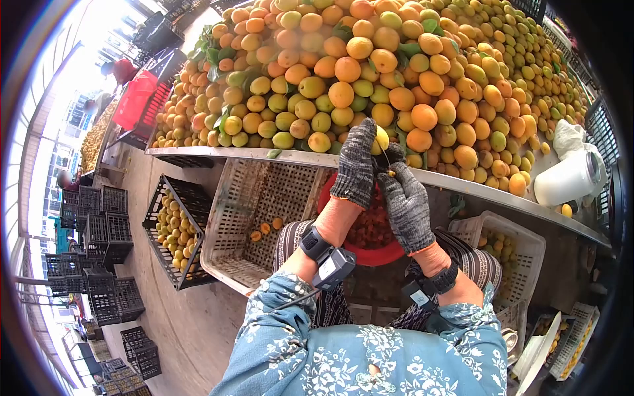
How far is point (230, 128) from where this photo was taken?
41.3 centimetres

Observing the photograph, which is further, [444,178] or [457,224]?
[457,224]

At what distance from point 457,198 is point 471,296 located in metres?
0.61

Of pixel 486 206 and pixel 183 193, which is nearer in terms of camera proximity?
pixel 486 206

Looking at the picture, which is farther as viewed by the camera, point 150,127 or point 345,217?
point 150,127

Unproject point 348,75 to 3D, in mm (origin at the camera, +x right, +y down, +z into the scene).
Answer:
(61, -248, 312)

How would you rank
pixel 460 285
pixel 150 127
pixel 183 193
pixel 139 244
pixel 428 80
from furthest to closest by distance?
pixel 139 244 > pixel 183 193 > pixel 150 127 > pixel 428 80 > pixel 460 285

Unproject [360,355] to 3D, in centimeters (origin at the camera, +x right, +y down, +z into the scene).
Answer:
(6.3, 20.1, 22.5)

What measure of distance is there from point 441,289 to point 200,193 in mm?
1130

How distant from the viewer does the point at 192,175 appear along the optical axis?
1081 mm

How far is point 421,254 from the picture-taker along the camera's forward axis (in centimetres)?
25.3

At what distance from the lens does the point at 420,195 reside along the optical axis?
24.8 centimetres

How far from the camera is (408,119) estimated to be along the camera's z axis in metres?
0.34

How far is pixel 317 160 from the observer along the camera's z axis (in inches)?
15.37

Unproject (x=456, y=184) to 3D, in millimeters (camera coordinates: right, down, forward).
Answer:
(262, -48, 311)

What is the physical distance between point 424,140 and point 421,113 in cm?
5.5

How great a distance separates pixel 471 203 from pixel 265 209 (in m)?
0.90

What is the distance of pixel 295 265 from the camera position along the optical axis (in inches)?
11.77

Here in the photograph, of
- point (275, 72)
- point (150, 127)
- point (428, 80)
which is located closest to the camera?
point (428, 80)

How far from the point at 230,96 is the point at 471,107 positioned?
54.4cm

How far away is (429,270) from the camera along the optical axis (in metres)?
0.26

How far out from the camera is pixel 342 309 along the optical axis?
386 millimetres

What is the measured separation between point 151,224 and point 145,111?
0.58 meters
